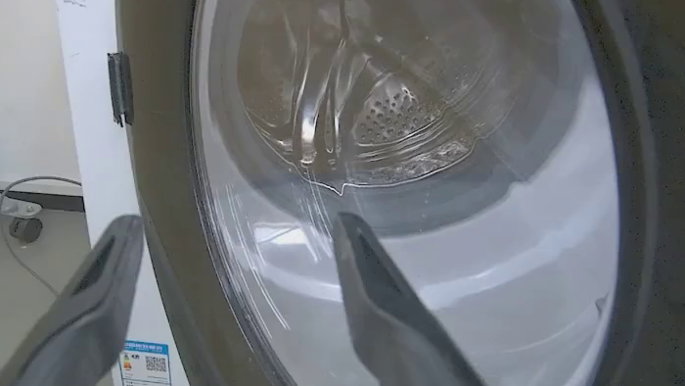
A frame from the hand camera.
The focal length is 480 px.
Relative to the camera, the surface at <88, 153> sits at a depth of 43cm.
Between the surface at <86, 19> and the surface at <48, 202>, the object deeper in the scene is the surface at <48, 202>.
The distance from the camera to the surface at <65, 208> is 105cm.
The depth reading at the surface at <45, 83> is 92cm.
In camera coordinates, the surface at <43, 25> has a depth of 86cm.
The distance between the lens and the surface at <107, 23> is 38cm.
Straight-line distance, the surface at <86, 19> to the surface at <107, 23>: 2cm.
